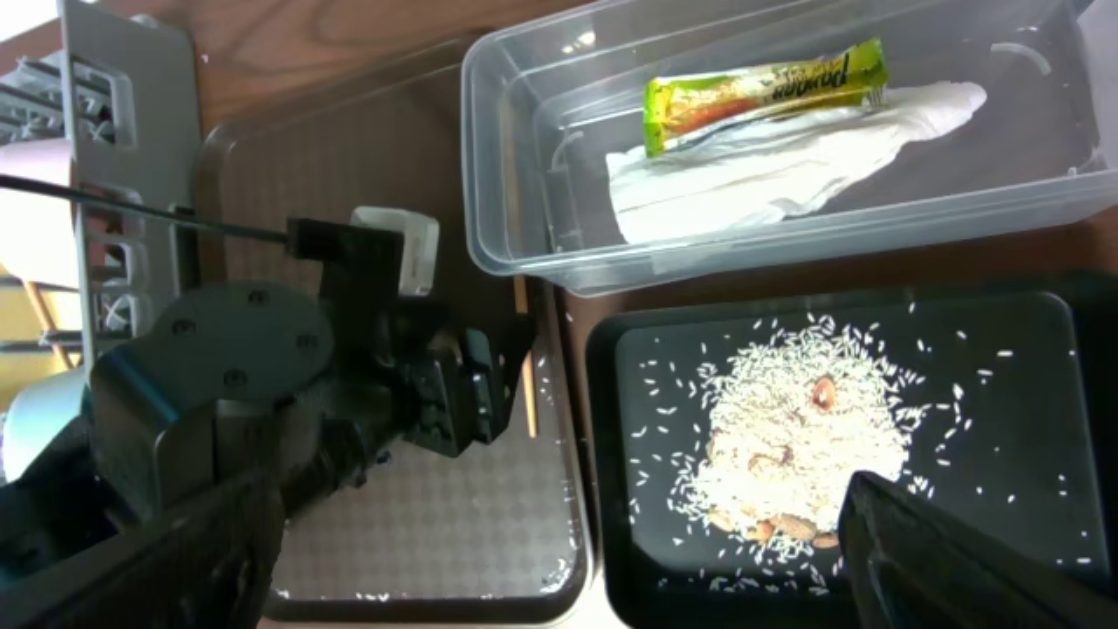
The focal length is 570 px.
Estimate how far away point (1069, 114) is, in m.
0.295
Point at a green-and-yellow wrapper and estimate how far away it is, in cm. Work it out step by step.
Location: (696, 103)
Endpoints: (645, 119), (885, 64)
Span in pixels = √((885 - 645)² + (119 - 64)²) = 246 px
Actual span ≈ 13.1 cm
Distance from the camera = focal length · actual span / span in pixels = 570 · 13.1 / 246 = 30.4 cm
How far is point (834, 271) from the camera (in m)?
0.333
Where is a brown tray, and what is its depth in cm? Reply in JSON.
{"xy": [451, 544], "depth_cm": 40.1}
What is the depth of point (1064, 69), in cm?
29.5
